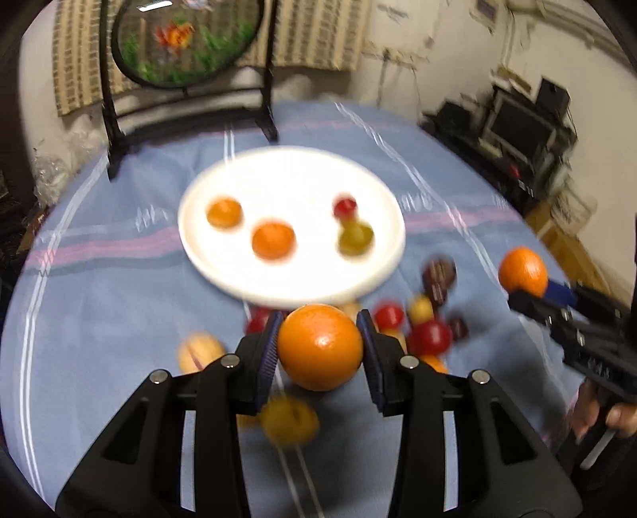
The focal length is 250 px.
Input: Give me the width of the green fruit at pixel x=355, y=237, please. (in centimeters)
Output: 3.2 centimeters
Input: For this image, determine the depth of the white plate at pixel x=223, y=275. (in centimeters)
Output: 20.0 centimeters
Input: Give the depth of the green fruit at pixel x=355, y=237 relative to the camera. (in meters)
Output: 0.234 meters
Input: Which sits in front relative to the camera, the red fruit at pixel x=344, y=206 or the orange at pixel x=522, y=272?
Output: the orange
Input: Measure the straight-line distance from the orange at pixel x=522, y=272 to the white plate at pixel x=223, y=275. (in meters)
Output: 0.237 meters
